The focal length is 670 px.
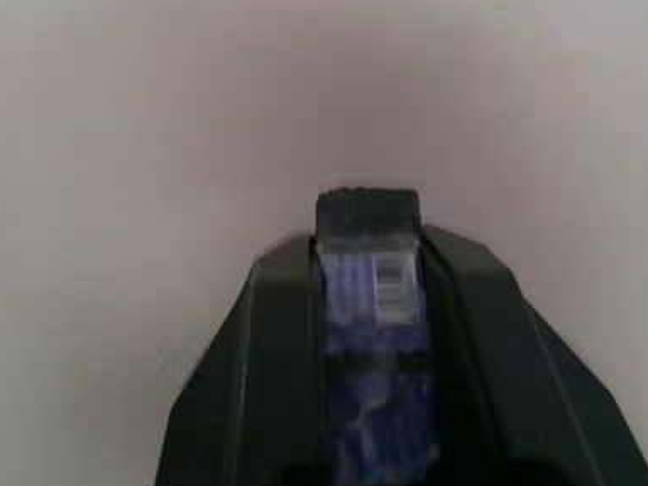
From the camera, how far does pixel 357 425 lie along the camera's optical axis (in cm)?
7.3

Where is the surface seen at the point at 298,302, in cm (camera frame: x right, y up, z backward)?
(-0.3, -0.6, -7.4)

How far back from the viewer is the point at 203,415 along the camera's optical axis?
6.5 centimetres

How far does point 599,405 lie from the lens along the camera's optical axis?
6.5 centimetres

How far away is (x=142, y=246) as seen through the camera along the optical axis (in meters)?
0.107

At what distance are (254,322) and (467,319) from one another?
0.88 inches

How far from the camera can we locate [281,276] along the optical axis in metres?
0.078

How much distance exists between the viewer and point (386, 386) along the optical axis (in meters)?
0.075

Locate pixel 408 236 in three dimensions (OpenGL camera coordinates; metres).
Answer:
(0.011, 0.001, -0.088)

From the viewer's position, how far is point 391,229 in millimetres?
89

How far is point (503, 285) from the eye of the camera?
76 millimetres

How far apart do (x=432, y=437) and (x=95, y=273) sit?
59 mm

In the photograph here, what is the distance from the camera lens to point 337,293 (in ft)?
0.267

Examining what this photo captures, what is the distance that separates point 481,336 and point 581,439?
0.043 ft

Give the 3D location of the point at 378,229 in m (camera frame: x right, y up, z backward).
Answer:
(0.007, 0.002, -0.089)
